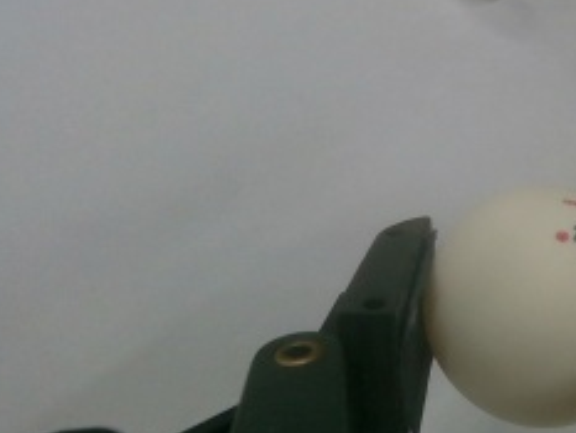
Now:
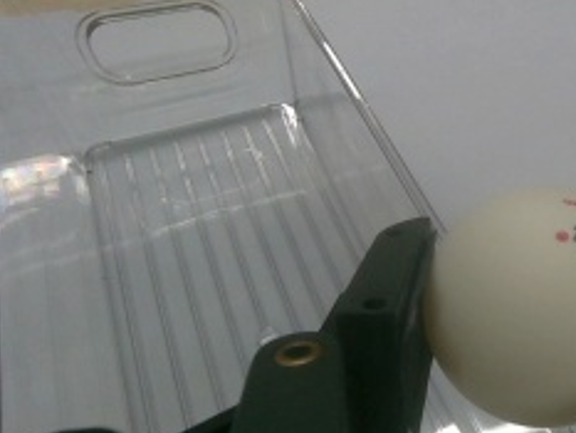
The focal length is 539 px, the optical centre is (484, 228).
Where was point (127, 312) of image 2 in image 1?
out of view
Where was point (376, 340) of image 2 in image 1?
on the gripper
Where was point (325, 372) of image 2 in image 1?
on the gripper
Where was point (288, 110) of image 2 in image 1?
out of view
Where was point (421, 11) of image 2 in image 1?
out of view
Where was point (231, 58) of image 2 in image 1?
out of view
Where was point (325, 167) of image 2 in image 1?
out of view
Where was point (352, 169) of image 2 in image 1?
out of view
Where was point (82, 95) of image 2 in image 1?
out of view
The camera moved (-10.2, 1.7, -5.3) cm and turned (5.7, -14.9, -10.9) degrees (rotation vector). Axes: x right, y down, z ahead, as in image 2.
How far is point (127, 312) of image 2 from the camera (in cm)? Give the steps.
Match in image 1: out of view, so can't triangulate
Depth by eye ≈ 19.2 cm
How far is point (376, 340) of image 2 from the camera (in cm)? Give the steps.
Match in image 1: it moves with the camera, so can't triangulate
Depth by eye ≈ 7.5 cm
